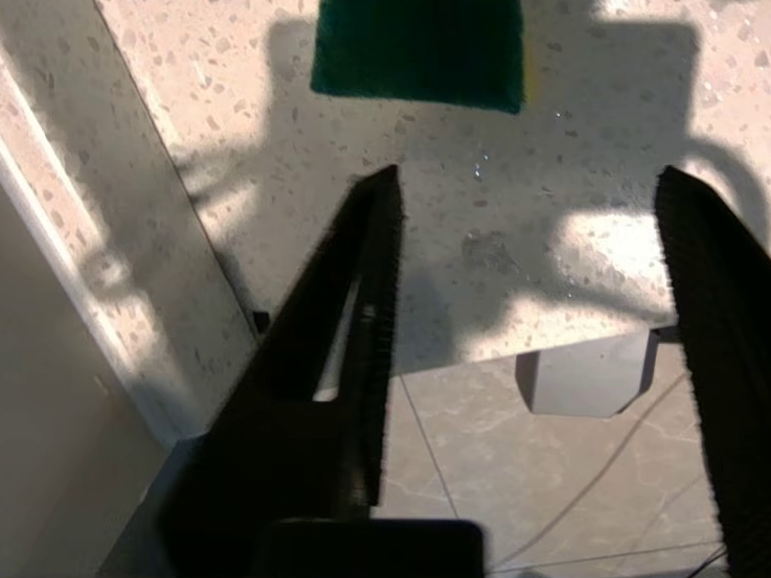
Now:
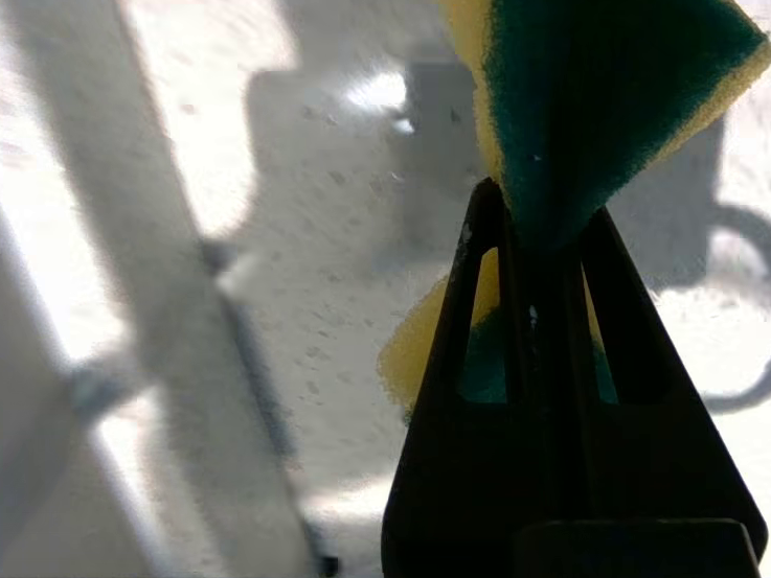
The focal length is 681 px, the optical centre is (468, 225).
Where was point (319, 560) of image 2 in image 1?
[249, 315]
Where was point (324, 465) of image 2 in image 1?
[238, 210]
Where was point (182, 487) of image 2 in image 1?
[69, 185]
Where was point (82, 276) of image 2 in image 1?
out of view
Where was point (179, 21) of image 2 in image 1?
out of view
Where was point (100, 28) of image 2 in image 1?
out of view
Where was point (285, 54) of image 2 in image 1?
out of view
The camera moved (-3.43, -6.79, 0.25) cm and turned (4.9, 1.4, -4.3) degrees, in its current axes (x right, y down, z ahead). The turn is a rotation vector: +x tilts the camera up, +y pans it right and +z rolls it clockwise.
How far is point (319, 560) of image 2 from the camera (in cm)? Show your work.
In image 1: (249, 315)
Lens distortion: small
Corrected for the turn = (249, 315) rotated by (-4.9, -1.4, 4.3) degrees = (219, 358)
Shift in y = 358 - 560 = -202 px
Pixels from centre = 358 - 225 = 133 px
Depth = (focal length * move down - pixels from centre * move ahead) / shift = (681 * (-6.79) - 133 * 0.25) / (-202) = (-4623.99 - 33.25) / (-202) = -4657.24 / (-202) = 23.1 cm
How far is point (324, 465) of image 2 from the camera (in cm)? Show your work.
In image 1: (238, 210)
Lens distortion: small
Corrected for the turn = (238, 210) rotated by (-4.9, -1.4, 4.3) degrees = (219, 250)
Shift in y = 250 - 465 = -215 px
Pixels from centre = 250 - 225 = 25 px
Depth = (focal length * move down - pixels from centre * move ahead) / shift = (681 * (-6.79) - 25 * 0.25) / (-215) = (-4623.99 - 6.25) / (-215) = -4630.24 / (-215) = 21.5 cm
